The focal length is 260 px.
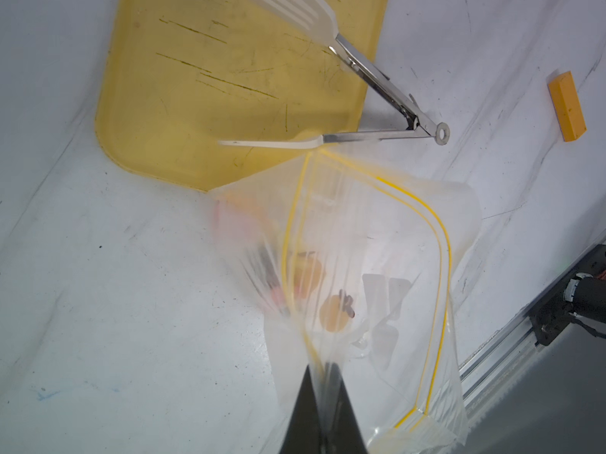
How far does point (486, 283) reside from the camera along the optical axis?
357 millimetres

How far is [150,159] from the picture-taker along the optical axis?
231 millimetres

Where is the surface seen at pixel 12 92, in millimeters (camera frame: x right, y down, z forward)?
(-215, -94, 205)

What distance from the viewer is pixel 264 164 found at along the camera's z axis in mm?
258

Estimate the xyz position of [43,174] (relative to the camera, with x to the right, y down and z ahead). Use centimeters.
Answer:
(-20.3, -3.8, 21.5)

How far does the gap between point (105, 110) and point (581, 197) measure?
0.642 meters

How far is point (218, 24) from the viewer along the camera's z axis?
0.235 m

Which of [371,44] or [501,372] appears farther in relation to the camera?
[501,372]

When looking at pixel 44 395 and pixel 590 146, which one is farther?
pixel 590 146

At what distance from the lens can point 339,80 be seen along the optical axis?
27.0 cm

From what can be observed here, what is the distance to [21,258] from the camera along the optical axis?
21.7 cm

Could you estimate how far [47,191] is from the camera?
8.54 inches

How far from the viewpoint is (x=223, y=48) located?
9.37 inches

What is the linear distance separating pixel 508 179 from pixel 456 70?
0.526ft

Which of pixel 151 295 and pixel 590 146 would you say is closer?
pixel 151 295

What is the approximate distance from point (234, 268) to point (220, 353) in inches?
3.28

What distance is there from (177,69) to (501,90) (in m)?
0.391

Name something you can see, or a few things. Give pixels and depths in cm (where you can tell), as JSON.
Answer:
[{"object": "cookies", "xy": [333, 314]}, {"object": "orange block", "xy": [567, 105], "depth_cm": 34.7}]
